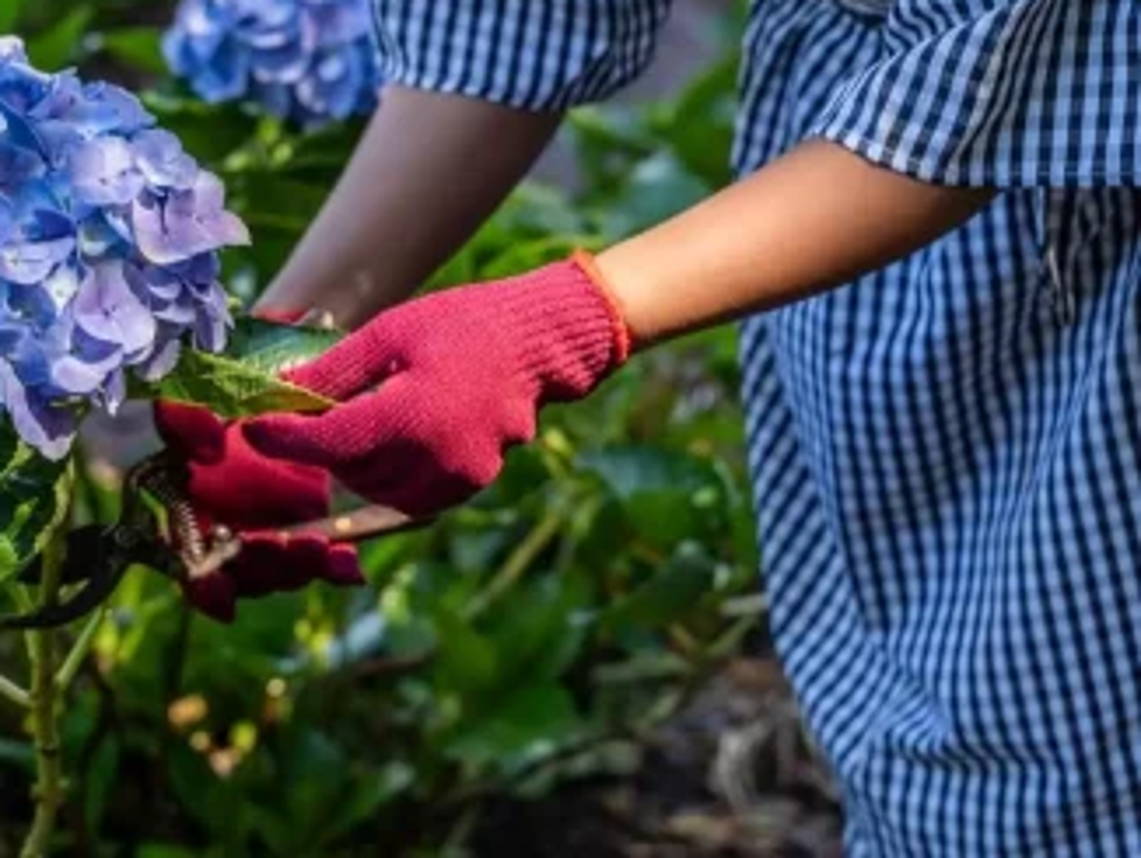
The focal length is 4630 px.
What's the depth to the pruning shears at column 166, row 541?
About 2.06 metres.
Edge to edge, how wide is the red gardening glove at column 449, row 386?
About 0.08 metres, judging by the image.
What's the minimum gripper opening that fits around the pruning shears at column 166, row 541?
I'd estimate 0.06 metres.
